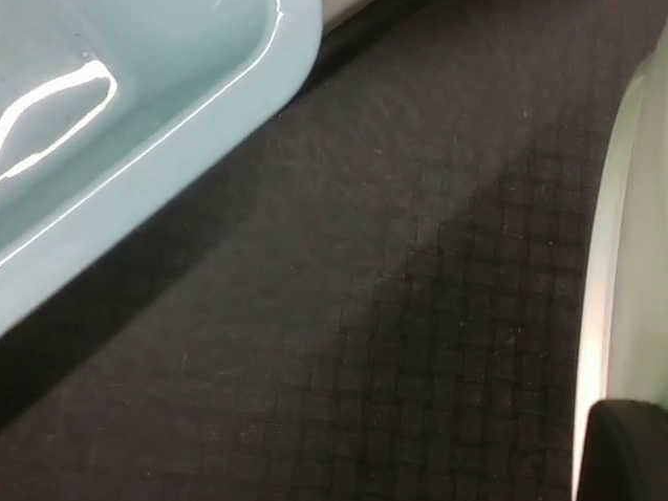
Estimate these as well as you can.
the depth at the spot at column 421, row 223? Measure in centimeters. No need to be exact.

33 cm.

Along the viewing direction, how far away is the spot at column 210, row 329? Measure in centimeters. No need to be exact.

30 cm.

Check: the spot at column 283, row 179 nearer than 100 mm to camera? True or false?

False.

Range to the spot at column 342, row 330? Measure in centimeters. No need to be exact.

31 cm.

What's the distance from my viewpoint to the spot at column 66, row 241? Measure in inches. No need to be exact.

8 in.

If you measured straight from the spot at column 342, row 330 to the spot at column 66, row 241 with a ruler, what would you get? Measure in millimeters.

127 mm.

